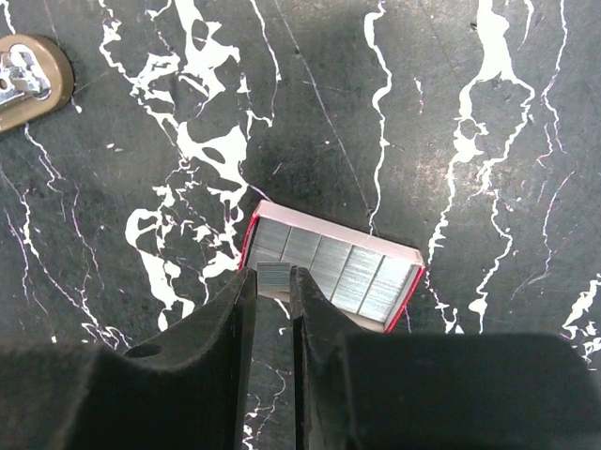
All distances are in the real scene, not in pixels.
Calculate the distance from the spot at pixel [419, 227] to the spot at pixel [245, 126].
Roughly 8 cm.
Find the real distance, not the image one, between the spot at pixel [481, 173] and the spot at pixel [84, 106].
Approximately 15 cm.
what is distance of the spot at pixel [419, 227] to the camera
16 cm from the camera.
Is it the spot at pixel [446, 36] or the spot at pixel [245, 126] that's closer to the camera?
The spot at pixel [446, 36] is closer to the camera.
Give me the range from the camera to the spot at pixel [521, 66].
Maybe 13 cm.
